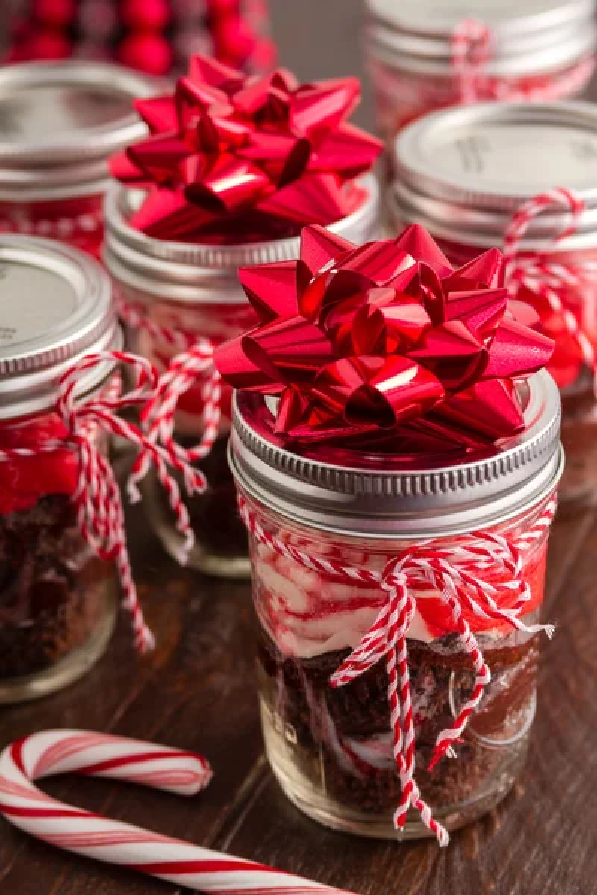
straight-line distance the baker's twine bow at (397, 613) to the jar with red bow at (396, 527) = 1.9 centimetres.
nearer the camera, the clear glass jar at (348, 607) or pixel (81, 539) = The clear glass jar at (348, 607).
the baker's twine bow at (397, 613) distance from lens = 43.2 centimetres.
